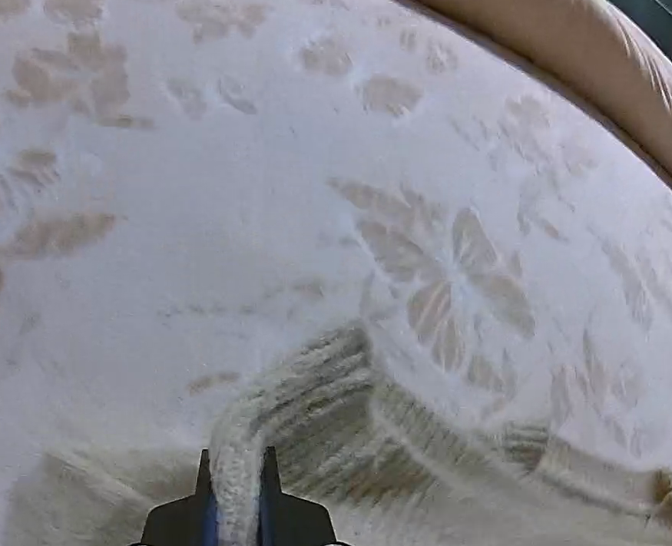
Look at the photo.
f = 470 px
pixel [132, 406] depth (from camera) ... 14.8 centimeters
pixel [539, 444] distance from lens ... 20.3 centimeters
pixel [144, 216]/pixel [297, 179] farther from lens ... Pixel [297, 179]
